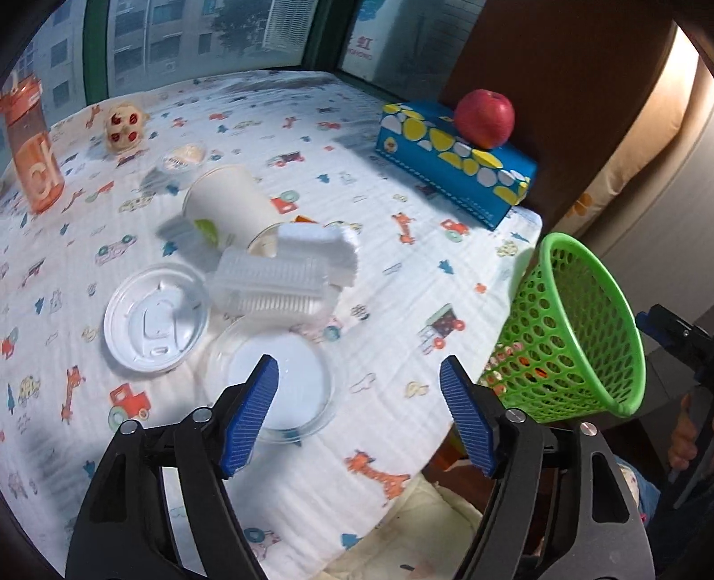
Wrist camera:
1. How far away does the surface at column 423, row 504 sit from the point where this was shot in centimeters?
22.4 cm
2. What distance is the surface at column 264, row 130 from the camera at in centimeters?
36.7 cm
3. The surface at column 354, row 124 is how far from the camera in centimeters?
44.4 cm
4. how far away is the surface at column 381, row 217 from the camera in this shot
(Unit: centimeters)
30.5 cm
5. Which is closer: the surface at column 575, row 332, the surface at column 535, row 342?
the surface at column 535, row 342
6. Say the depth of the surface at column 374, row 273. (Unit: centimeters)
25.6 cm
